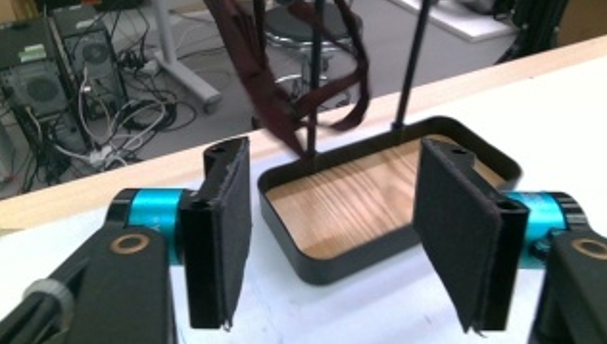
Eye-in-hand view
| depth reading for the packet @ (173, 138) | No packet in view. |
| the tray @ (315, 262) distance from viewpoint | 27.0 cm. |
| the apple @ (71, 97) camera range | Not in this picture. |
